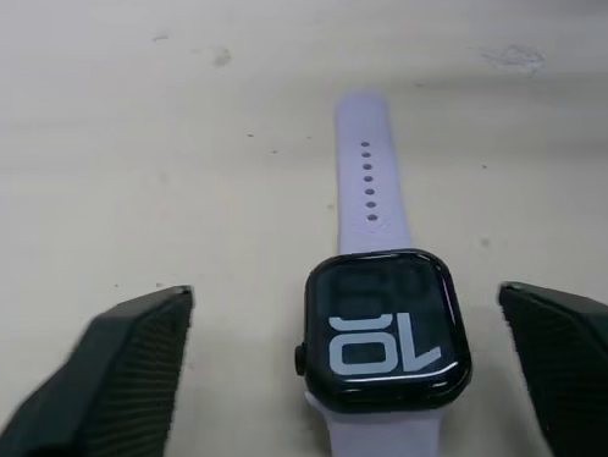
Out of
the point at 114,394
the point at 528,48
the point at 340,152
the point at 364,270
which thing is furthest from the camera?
the point at 528,48

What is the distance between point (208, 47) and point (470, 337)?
0.230m

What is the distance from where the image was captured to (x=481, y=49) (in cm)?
23.9

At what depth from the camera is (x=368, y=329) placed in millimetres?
98

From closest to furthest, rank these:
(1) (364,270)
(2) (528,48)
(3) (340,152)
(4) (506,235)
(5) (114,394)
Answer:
(5) (114,394) < (1) (364,270) < (4) (506,235) < (3) (340,152) < (2) (528,48)

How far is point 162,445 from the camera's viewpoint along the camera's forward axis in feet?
0.266

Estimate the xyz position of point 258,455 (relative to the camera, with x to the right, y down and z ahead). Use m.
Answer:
(-0.010, 0.050, 0.104)

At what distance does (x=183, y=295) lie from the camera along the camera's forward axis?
10.2 cm

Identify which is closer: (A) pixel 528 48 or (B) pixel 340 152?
(B) pixel 340 152

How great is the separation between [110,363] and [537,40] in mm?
251

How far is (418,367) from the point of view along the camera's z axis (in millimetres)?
88

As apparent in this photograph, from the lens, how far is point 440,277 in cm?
10.9

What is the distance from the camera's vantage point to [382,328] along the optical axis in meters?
0.097

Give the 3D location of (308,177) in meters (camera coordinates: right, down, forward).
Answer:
(0.001, -0.018, 0.177)

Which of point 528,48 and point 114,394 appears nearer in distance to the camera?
point 114,394

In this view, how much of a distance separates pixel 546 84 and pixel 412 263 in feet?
0.466

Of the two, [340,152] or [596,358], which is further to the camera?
[340,152]

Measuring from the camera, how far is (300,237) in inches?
6.07

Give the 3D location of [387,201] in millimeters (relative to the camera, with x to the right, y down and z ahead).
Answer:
(28, -9, 160)

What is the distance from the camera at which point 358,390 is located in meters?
0.087

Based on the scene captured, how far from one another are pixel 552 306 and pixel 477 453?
0.038 metres

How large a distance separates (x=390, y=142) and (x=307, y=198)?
0.043m

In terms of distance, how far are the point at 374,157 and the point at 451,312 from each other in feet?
0.297
